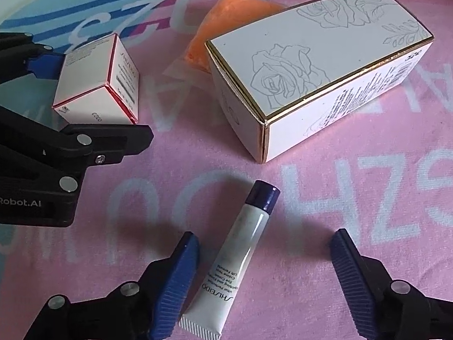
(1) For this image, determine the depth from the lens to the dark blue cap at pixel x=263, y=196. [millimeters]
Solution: Estimated at 120 mm.
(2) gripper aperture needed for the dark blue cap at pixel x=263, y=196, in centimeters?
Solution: Around 1.2 cm across.
